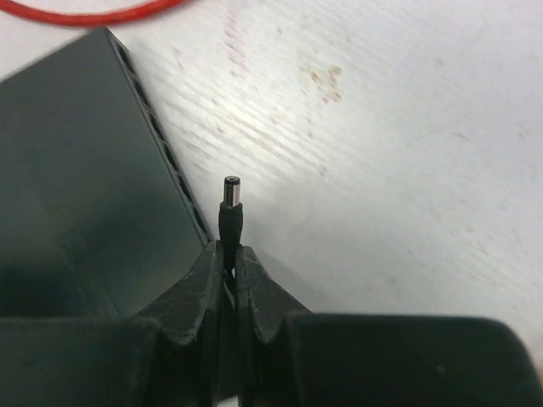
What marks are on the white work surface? Brownish stains and faint reddish smudges
Does the barrel plug located at <230, 199> fall at a range of less than 30 centimetres from the camera? (yes/no) yes
I'd like to know the distance between the surface at <511, 394> and the spot located at <56, 224>. [centimetres] ~16.1 centimetres
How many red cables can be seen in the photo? There is one red cable.
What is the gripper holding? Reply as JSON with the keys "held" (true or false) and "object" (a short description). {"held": true, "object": "black connector with a shiny metal tip"}
whats closer to the camera the surface at <222, 70> or the surface at <198, 386> the surface at <198, 386>
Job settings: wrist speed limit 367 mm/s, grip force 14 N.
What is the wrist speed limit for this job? 367 mm/s
